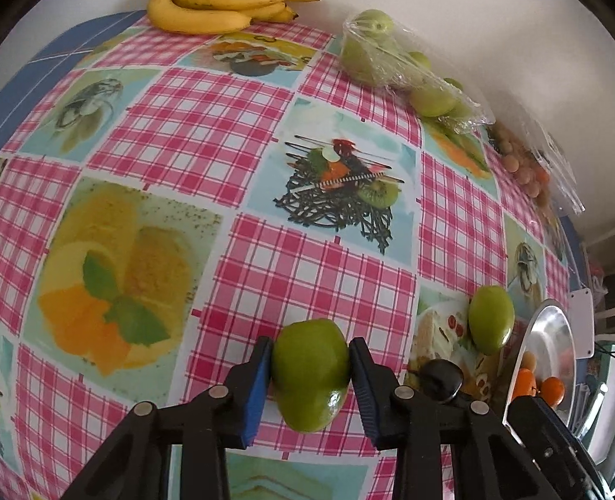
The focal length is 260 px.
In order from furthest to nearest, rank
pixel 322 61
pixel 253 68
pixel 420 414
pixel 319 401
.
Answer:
pixel 322 61 → pixel 253 68 → pixel 319 401 → pixel 420 414

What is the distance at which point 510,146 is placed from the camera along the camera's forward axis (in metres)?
0.279

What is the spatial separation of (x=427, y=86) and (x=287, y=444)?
307 millimetres

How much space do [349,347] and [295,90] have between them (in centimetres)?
20.3

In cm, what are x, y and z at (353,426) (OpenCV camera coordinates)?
(2.7, 10.1, 12.1)

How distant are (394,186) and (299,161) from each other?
0.075m

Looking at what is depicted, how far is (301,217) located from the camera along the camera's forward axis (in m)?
0.155

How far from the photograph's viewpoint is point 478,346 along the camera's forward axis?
0.498 feet

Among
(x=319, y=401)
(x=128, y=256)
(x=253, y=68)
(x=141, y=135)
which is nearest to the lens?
(x=319, y=401)

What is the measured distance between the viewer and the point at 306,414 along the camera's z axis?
3.65 inches

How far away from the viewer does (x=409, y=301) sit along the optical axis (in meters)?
0.157

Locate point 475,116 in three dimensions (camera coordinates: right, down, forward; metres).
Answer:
(0.171, -0.143, 0.198)

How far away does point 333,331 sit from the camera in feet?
0.351

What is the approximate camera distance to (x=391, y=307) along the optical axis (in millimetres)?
152

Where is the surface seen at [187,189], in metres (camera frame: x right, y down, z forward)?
(-0.072, -0.038, 0.140)

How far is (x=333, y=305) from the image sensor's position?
14.2cm

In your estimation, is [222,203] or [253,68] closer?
[222,203]

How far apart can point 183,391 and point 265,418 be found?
0.147 feet

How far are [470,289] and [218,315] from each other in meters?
0.187

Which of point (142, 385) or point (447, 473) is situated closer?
point (142, 385)

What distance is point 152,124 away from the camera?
14.8 centimetres

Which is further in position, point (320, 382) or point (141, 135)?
point (141, 135)

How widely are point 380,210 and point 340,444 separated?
0.154m
